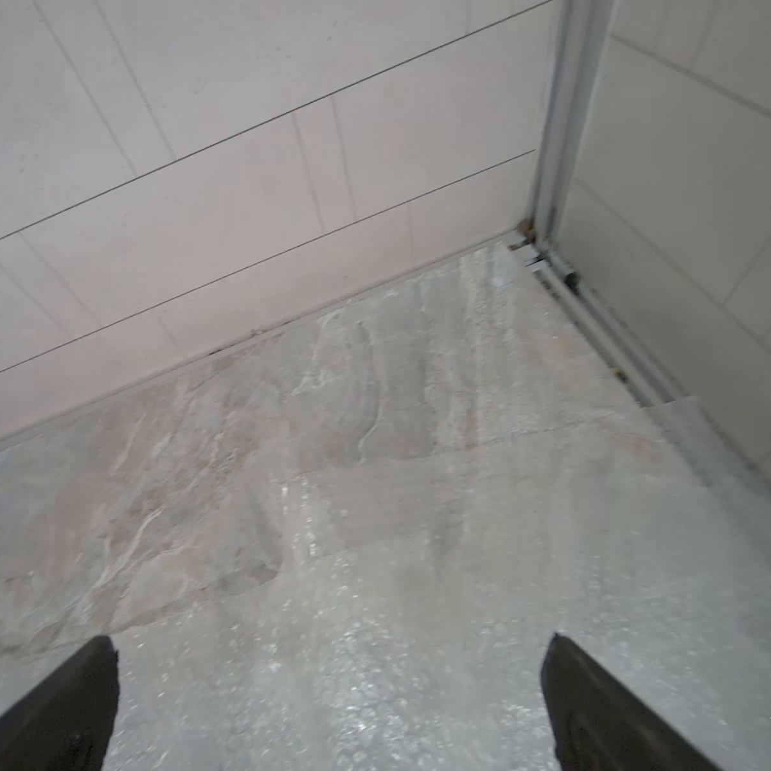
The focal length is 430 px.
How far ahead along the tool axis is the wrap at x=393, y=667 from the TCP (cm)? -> 13.8
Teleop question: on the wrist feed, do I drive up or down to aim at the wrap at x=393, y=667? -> down
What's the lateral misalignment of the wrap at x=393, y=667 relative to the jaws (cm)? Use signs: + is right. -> 4.5
